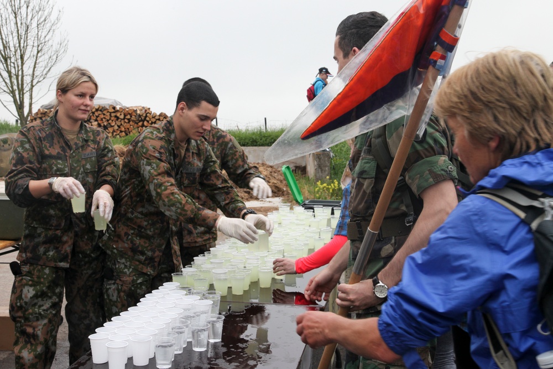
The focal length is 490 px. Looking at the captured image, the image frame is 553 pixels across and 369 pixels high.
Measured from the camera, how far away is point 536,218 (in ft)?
3.90

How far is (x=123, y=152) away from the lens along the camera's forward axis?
12844 millimetres

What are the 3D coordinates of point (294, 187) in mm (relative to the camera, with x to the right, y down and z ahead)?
(229, 35, 6273)

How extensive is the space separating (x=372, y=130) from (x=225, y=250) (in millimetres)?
1844

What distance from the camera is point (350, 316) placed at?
110 inches

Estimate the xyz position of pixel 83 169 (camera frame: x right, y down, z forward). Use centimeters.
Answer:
(-156, -12, 397)

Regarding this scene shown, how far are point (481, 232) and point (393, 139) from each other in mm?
1049

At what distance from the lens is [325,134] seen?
2.28m

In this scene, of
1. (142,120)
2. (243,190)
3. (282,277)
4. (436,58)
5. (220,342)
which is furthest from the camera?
(142,120)

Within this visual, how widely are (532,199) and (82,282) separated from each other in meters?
3.57

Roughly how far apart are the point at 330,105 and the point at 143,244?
2055 millimetres

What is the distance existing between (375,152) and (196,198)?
256 cm

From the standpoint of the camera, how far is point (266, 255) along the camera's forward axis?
359 cm

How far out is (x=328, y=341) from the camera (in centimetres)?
169

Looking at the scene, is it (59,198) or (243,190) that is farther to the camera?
(243,190)

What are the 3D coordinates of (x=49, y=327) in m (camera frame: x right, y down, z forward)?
(-1.67, 1.05, 3.62)

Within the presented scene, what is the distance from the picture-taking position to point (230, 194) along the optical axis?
4.01 meters

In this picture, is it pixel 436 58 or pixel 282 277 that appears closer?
pixel 436 58

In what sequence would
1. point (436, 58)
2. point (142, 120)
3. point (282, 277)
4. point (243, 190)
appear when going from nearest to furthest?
point (436, 58), point (282, 277), point (243, 190), point (142, 120)

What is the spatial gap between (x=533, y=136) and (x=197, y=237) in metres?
3.47

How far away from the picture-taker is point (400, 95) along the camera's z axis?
2172 millimetres

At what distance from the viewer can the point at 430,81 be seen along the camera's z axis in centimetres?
191
